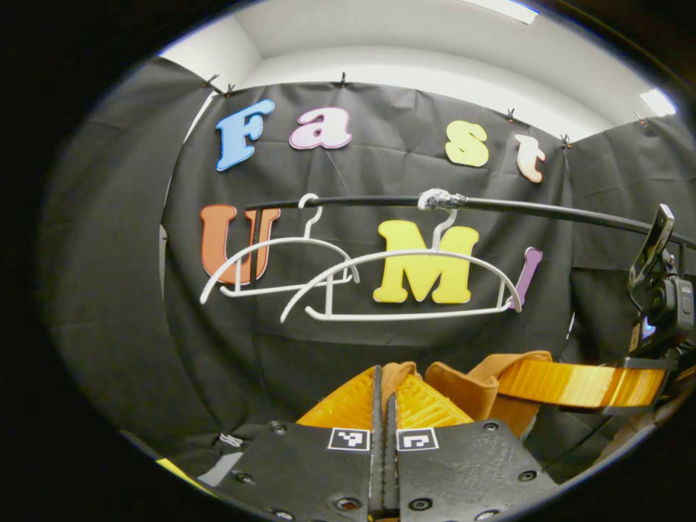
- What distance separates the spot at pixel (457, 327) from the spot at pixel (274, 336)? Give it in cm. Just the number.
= 64.6
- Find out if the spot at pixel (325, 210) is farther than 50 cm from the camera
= yes
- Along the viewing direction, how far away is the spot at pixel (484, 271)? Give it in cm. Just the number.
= 72.1
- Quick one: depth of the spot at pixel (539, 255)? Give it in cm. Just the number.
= 64.5
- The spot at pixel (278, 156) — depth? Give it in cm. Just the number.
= 70.6
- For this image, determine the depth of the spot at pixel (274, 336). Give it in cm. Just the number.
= 73.9
